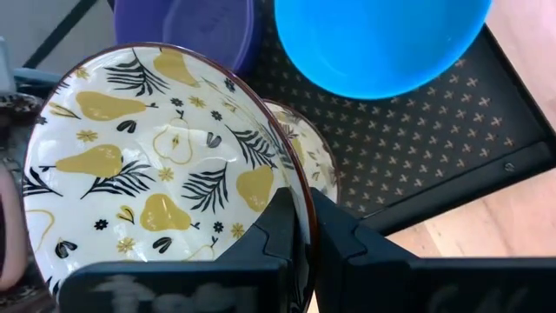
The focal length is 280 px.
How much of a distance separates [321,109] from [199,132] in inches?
5.04

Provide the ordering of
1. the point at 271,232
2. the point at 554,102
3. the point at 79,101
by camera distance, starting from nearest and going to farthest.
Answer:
the point at 271,232
the point at 79,101
the point at 554,102

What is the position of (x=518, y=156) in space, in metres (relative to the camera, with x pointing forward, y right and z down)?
(0.189, 0.164, 0.001)

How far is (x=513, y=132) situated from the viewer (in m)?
0.189

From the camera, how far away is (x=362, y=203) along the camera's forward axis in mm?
229

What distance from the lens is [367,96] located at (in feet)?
0.545

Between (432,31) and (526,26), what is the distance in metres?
0.061

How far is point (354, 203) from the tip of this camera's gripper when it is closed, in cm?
13.6

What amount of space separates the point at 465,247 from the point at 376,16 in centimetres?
18.2

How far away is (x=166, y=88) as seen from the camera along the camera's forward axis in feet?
0.373

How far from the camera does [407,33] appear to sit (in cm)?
19.1

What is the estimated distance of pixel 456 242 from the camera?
21.1 cm

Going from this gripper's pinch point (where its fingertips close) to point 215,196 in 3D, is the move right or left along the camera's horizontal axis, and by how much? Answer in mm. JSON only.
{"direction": "left", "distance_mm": 40}

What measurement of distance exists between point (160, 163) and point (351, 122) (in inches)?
5.86

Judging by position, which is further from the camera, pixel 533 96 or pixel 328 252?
pixel 533 96

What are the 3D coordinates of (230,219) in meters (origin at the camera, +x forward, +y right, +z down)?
(0.132, -0.021, 0.030)

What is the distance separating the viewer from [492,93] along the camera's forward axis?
0.191m

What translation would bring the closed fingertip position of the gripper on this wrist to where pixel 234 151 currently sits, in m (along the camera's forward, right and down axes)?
(0.018, -0.029, -0.021)

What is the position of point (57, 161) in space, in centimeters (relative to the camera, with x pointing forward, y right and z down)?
(12.1, -9.5, 0.2)

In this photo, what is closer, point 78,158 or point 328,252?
point 328,252

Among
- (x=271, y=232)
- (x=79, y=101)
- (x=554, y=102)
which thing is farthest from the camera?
(x=554, y=102)

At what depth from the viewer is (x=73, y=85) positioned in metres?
0.110

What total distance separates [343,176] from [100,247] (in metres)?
0.173

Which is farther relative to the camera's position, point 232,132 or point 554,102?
point 554,102

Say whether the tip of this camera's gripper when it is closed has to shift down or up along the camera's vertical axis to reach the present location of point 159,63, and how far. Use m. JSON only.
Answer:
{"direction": "up", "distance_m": 0.052}

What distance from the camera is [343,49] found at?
208 millimetres

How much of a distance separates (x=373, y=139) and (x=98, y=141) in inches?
7.19
